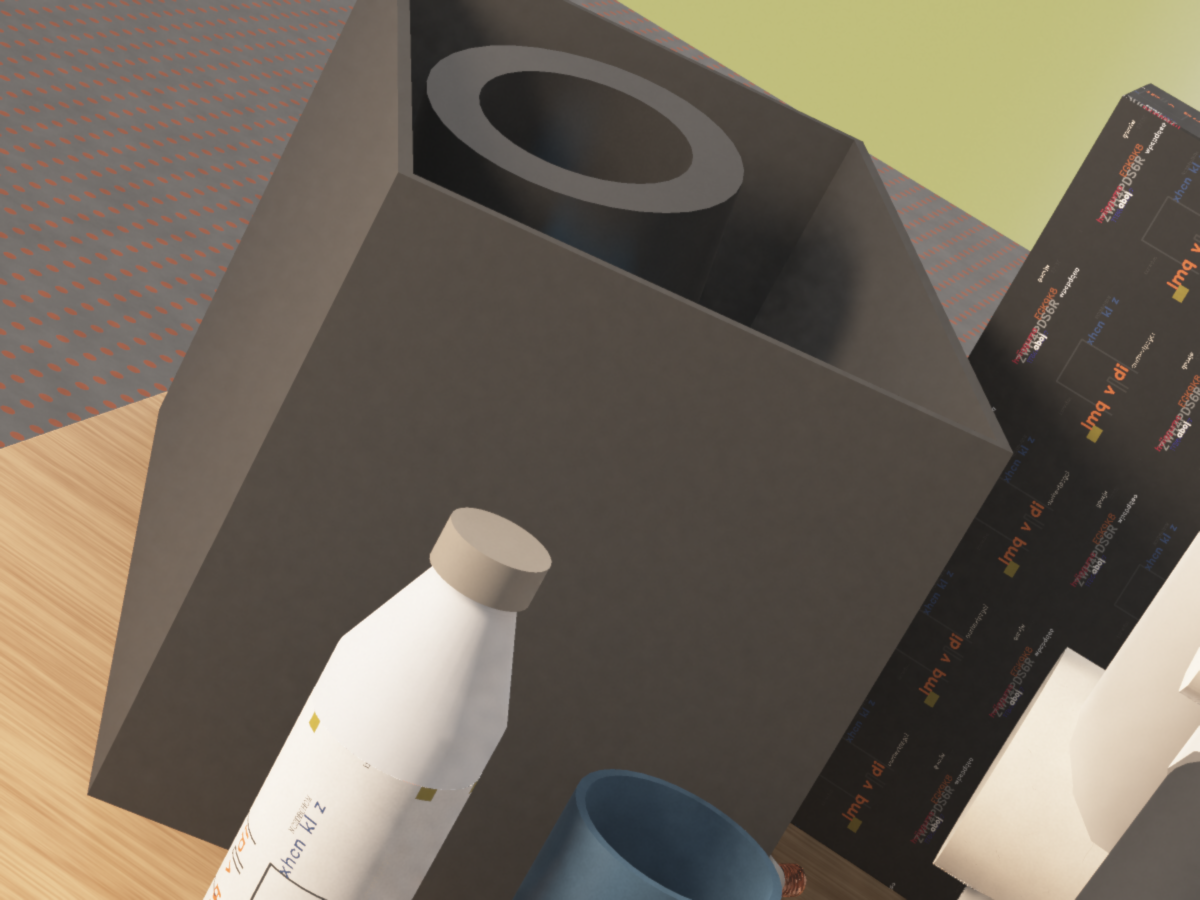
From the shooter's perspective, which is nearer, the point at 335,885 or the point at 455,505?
the point at 335,885

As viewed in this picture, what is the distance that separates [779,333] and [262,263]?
0.207 metres

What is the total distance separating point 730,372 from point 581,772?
0.453 feet

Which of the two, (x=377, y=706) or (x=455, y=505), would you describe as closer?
(x=377, y=706)

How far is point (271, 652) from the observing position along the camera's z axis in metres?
0.869

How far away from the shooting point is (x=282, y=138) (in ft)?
12.721

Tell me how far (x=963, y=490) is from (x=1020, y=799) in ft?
0.324

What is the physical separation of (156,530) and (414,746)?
0.251m

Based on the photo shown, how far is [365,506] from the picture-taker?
0.852 metres

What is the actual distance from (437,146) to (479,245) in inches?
5.91

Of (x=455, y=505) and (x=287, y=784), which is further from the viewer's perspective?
(x=455, y=505)

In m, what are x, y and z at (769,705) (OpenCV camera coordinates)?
(0.052, 0.078, 0.887)

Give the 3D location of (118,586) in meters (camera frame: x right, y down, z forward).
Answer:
(-0.167, 0.047, 1.012)

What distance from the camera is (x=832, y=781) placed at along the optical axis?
1.094 meters

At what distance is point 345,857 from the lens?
78.7cm

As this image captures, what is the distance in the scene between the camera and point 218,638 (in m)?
0.866

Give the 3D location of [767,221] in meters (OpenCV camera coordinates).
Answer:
(0.065, -0.089, 1.138)

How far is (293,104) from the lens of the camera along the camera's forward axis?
4033 mm

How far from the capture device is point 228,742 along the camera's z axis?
88.0cm

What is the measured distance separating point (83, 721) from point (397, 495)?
145 millimetres

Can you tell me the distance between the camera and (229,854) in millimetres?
814
